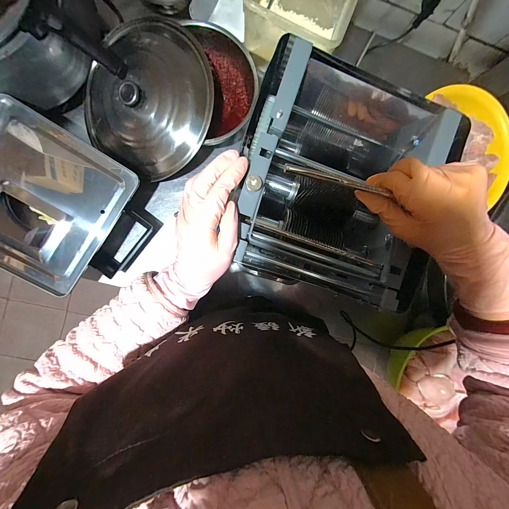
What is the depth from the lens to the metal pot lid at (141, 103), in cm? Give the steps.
Opposite edges: (150, 16), (150, 181)
Physical size parallel to the image plane: about 34.5 cm
Size in pixels = 181 - 16 = 165 px
Focal length: about 230 px
Distance from the camera = focal length * physical size / size in pixels = 230 * 34.5 / 165 = 48.1 cm
